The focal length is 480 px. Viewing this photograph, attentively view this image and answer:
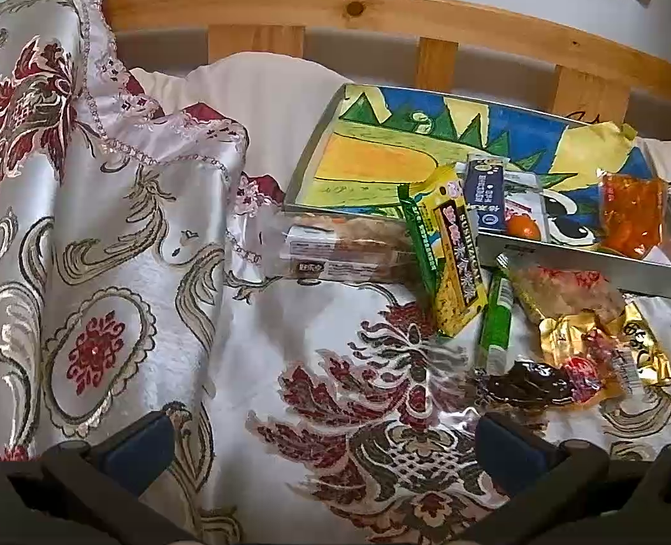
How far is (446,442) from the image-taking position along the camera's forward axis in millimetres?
231

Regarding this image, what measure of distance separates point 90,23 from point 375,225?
0.363 meters

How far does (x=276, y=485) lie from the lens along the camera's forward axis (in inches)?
7.60

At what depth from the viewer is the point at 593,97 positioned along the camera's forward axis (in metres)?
0.539

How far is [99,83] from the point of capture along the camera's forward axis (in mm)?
405

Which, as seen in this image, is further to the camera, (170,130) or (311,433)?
(170,130)

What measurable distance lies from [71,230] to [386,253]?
0.214 metres

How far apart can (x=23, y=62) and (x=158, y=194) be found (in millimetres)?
164

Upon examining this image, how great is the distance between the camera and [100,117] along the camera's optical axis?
1.267 ft

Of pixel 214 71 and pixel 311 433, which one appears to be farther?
pixel 214 71

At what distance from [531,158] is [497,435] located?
0.435 meters

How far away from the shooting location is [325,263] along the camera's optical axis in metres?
0.325

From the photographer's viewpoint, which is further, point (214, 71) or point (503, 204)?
point (214, 71)

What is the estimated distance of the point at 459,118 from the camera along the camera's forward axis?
1.682 ft

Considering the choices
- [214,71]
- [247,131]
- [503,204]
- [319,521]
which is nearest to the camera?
[319,521]

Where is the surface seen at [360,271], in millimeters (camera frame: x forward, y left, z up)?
(327, -17, 1)

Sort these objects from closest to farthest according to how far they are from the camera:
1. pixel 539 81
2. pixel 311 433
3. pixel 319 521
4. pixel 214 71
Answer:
pixel 319 521 → pixel 311 433 → pixel 214 71 → pixel 539 81

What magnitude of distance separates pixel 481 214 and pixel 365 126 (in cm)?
20.6

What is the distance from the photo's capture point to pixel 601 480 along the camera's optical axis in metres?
0.082

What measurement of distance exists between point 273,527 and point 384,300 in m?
0.174

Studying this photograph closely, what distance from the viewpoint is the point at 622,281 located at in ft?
1.087

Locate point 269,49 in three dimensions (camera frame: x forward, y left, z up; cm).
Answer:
(52.8, 7.8, 27.3)

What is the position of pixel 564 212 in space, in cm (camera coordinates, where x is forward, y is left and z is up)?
(41.2, -21.9, 5.9)
